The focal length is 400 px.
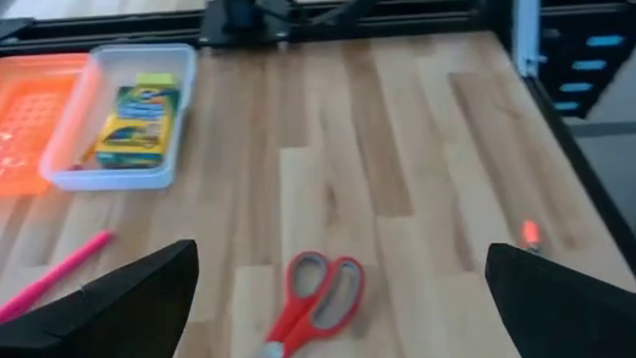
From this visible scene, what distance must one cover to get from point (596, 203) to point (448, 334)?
21.5 centimetres

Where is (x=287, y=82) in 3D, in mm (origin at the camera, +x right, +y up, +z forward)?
(-41, 128, 532)

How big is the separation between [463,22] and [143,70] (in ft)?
1.512

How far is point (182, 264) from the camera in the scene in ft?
0.307

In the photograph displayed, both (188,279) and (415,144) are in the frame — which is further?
(415,144)

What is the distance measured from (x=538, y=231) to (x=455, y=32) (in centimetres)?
34.0

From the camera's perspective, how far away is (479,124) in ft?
1.556

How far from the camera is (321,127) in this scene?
0.478 m

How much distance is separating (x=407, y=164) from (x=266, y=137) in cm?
16.5

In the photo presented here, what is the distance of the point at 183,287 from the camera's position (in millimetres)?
95

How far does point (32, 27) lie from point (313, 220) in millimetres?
555

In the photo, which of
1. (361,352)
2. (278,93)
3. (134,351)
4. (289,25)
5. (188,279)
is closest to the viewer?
(134,351)

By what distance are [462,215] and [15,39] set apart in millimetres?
675

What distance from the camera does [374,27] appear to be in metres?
0.579

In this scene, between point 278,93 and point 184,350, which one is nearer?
point 184,350

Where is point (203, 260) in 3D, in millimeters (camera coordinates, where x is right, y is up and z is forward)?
(-109, -78, 373)

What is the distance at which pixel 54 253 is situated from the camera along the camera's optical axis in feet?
1.248

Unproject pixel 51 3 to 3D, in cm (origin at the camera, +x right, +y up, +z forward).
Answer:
(-45.6, 30.1, 67.8)

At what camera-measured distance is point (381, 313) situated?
1.106 feet

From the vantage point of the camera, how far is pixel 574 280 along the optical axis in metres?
0.081

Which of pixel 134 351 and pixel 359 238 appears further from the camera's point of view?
pixel 359 238

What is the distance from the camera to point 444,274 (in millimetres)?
358

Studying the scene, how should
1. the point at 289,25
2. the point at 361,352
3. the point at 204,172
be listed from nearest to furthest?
the point at 361,352 → the point at 204,172 → the point at 289,25
